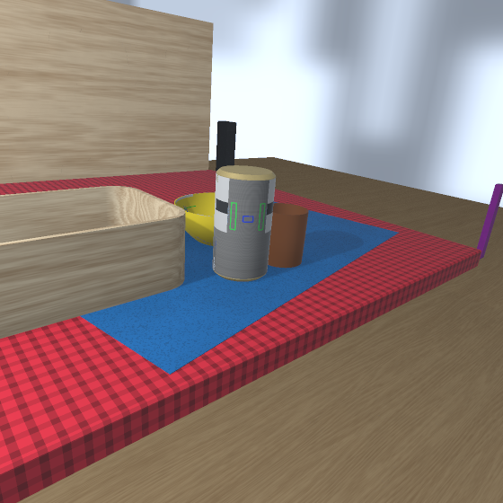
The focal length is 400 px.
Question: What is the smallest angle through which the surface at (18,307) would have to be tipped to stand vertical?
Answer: Approximately 0°.

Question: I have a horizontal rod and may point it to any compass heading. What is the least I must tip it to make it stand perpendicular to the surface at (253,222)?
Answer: Approximately 0°.

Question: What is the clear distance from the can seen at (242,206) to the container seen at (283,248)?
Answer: Approximately 0.9 cm.

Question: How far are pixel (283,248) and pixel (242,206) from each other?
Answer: Approximately 9.8 cm.

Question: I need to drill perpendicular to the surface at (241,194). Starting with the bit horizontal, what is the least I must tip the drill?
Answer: Approximately 0°.

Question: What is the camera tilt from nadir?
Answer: Approximately 69°.

